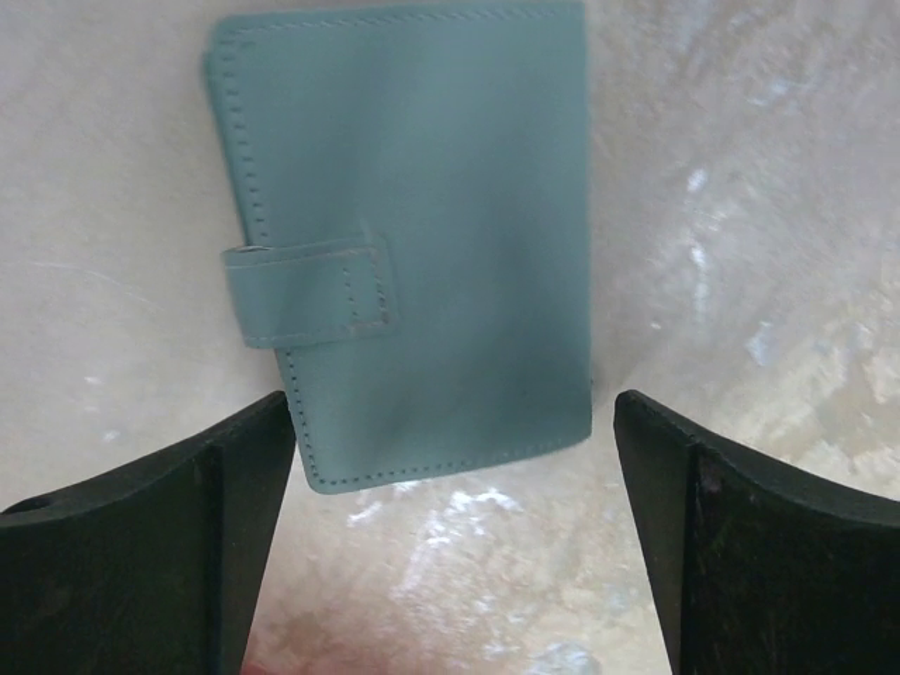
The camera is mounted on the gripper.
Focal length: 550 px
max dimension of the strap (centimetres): 3.5
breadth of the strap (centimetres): 2.2
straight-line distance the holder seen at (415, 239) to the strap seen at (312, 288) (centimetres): 2.5
